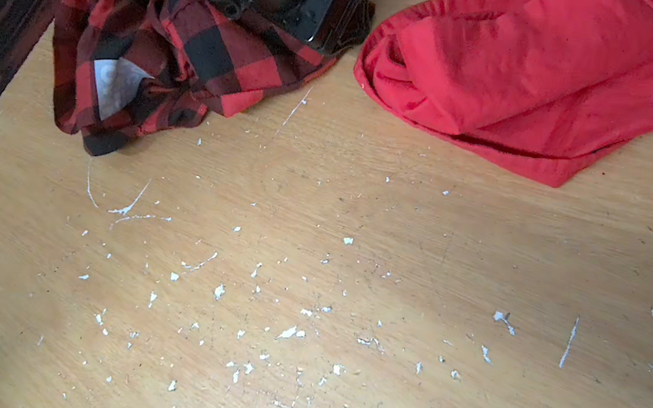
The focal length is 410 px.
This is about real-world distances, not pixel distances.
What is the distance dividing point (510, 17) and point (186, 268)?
12.03 inches

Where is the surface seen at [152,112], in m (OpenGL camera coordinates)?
(-0.177, 0.087, -0.406)

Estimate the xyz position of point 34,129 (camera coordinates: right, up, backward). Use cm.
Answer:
(-36.4, 8.6, -48.9)

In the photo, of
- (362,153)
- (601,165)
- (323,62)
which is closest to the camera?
(601,165)

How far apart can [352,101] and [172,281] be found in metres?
0.218

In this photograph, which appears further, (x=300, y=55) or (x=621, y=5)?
(x=300, y=55)

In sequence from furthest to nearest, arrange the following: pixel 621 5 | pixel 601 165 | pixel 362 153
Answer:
1. pixel 362 153
2. pixel 601 165
3. pixel 621 5

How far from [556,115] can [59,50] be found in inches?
17.70

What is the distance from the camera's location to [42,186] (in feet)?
1.465

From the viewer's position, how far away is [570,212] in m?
0.287

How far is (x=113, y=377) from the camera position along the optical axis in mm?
334

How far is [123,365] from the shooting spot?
13.20 inches

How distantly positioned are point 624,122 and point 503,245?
0.348 ft

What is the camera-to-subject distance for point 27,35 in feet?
1.981

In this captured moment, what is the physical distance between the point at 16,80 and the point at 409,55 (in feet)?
1.805

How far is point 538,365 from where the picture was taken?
25.9cm

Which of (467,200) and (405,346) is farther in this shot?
(467,200)

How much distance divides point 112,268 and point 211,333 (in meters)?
0.129

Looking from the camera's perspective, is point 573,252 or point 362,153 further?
point 362,153

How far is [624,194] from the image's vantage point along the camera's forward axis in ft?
0.926

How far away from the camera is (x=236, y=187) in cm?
37.0

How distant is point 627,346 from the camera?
0.823ft

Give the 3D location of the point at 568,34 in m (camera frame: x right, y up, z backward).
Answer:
(0.151, 0.099, -0.269)
